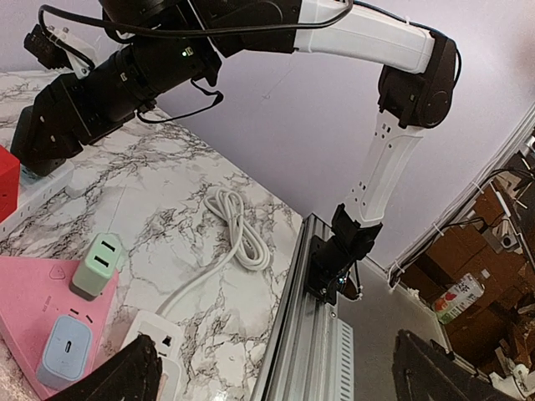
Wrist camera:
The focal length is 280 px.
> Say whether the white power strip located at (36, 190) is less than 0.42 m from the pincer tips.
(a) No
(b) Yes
(b) Yes
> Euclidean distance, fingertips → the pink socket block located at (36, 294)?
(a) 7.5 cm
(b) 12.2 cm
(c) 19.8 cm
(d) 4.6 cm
(c) 19.8 cm
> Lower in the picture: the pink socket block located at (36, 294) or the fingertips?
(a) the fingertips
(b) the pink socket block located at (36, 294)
(a) the fingertips
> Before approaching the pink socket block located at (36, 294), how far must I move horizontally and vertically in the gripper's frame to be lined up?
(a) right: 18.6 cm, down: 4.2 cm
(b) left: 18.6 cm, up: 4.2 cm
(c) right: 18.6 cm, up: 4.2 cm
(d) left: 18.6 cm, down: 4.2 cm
(d) left: 18.6 cm, down: 4.2 cm
